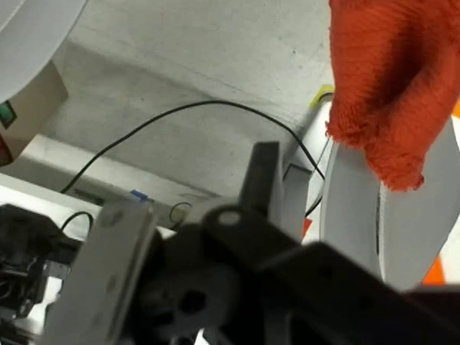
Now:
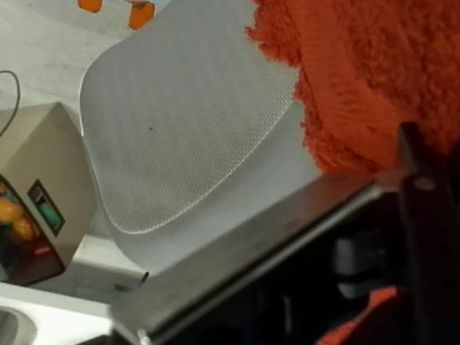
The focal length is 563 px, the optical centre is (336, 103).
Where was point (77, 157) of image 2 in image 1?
hidden
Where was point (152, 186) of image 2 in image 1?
out of view
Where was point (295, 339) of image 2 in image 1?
on the gripper
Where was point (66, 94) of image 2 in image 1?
out of view
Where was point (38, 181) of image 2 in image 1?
out of view
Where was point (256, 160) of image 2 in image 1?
[28, 6]
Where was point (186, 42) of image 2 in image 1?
out of view
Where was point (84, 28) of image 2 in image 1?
out of view
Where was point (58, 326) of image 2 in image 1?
out of view
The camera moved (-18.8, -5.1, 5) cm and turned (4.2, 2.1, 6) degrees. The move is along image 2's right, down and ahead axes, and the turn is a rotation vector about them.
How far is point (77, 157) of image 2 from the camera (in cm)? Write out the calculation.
Match in image 1: hidden, so can't triangulate
Depth ≈ 133.3 cm
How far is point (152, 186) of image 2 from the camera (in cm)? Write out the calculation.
Match in image 1: out of view, so can't triangulate
Depth ≈ 40.1 cm
